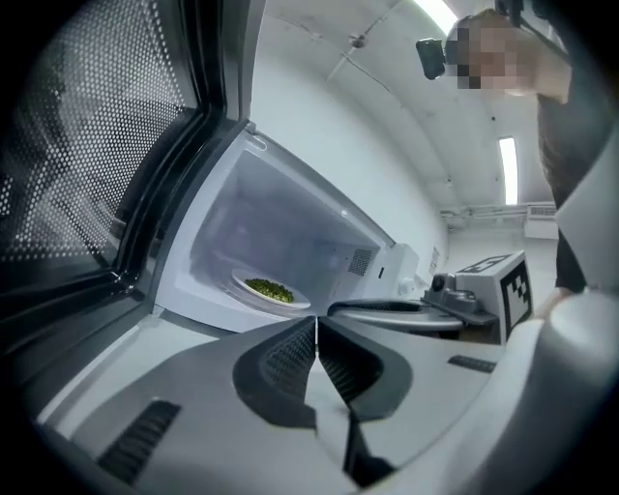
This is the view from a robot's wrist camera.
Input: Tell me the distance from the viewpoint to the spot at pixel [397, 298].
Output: About 27.1 centimetres.
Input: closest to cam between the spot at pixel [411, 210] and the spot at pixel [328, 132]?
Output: The spot at pixel [328, 132].
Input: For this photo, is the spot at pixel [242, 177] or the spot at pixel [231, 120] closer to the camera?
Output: The spot at pixel [231, 120].
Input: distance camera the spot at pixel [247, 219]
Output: About 39.2 centimetres.
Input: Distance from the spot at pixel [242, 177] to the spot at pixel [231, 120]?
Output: About 12.5 centimetres.
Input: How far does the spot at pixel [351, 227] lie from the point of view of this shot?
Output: About 24.0 centimetres.
